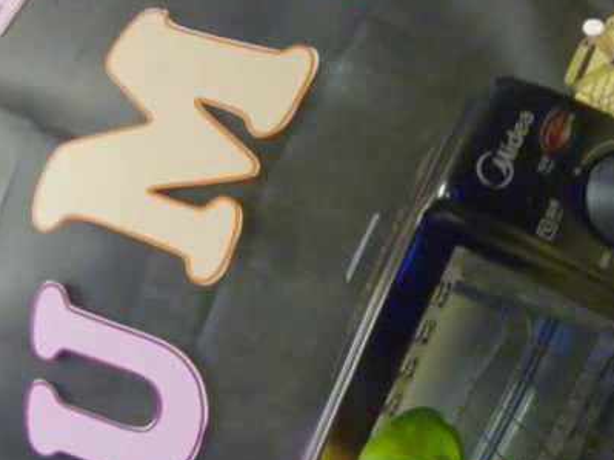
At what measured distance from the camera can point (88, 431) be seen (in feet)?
2.232

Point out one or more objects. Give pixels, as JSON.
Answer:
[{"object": "toaster oven", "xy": [587, 336]}]

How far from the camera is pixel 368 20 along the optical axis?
67.6 centimetres

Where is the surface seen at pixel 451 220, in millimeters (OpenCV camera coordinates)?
(39, -4, 135)

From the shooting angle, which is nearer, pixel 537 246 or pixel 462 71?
pixel 537 246

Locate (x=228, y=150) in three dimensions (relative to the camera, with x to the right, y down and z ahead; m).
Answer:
(-0.109, -0.125, 0.672)

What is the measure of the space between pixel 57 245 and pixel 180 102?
280mm

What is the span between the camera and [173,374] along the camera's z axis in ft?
2.209

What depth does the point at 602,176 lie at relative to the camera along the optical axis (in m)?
0.130

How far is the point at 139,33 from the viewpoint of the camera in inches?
26.93

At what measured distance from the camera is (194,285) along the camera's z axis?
67.1cm

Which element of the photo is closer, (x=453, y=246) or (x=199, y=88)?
(x=453, y=246)

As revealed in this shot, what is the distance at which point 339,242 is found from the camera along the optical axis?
665 mm

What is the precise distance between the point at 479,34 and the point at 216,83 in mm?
373

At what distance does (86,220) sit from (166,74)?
251 mm

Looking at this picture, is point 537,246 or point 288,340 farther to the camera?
point 288,340

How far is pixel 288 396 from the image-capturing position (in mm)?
665

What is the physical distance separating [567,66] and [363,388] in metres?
0.707
